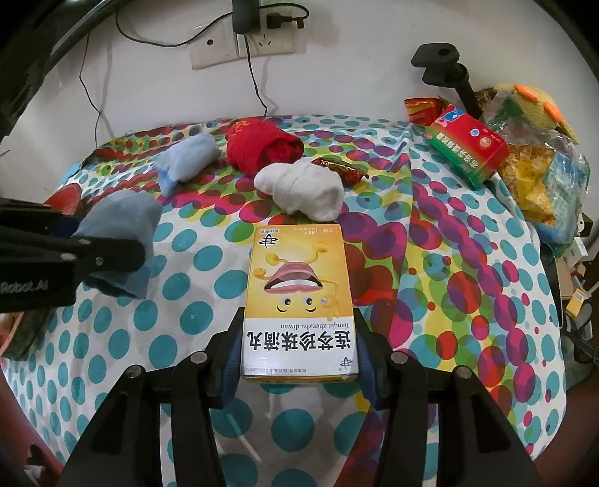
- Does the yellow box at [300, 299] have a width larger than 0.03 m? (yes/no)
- Yes
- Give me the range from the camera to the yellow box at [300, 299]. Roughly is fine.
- Approximately 0.10 m
